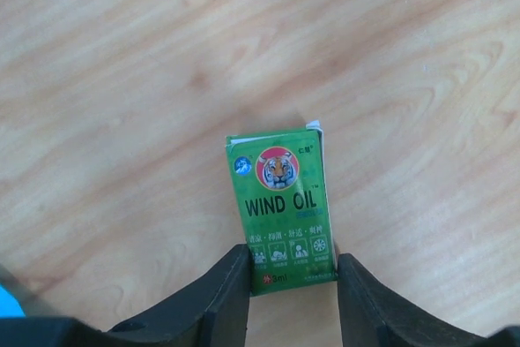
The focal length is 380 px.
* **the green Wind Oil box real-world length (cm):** 5.6
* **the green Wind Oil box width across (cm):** 3.1
